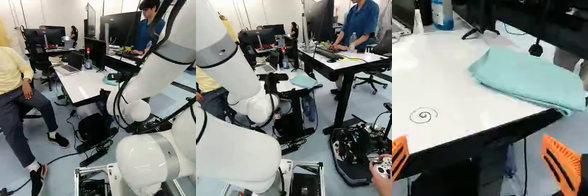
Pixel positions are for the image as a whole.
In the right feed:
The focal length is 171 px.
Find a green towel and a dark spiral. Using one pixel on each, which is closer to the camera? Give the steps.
Green towel: pixel (526, 77), depth ~ 40.8 cm
Dark spiral: pixel (423, 115), depth ~ 33.2 cm
Compare the depths: 33.2 < 40.8
Closer: dark spiral
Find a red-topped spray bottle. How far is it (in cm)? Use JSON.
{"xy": [442, 9], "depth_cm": 66.1}
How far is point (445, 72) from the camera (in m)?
0.45
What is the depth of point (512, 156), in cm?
112.4
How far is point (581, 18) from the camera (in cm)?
48.9
